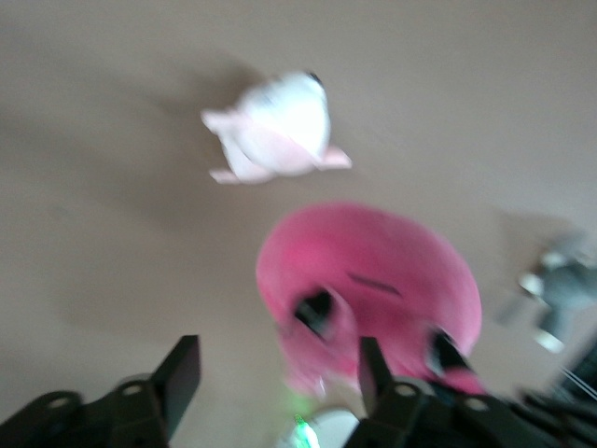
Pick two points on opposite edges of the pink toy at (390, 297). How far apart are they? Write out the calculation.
Real span ≈ 15.6 cm
Endpoints: (263, 299), (479, 297)
Span in the image = √((479 - 263)² + (299 - 297)²) = 216 px
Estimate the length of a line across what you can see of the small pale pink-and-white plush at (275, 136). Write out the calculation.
Real span ≈ 10.0 cm
Endpoints: (267, 83), (281, 175)
Span in the image = √((281 - 267)² + (175 - 83)²) = 93 px
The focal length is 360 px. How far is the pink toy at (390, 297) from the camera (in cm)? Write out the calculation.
Distance from the camera = focal length · real span / span in the image = 360 · 15.6 / 216 = 26.0 cm
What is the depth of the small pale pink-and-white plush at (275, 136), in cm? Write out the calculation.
Distance from the camera = focal length · real span / span in the image = 360 · 10.0 / 93 = 38.7 cm
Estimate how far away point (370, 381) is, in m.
0.124
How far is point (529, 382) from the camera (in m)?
1.031
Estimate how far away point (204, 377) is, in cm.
67.3
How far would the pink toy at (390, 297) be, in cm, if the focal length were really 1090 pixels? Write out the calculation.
Distance from the camera = focal length · real span / span in the image = 1090 · 15.6 / 216 = 78.7 cm
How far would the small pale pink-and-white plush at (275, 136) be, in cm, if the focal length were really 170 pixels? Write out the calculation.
Distance from the camera = focal length · real span / span in the image = 170 · 10.0 / 93 = 18.3 cm
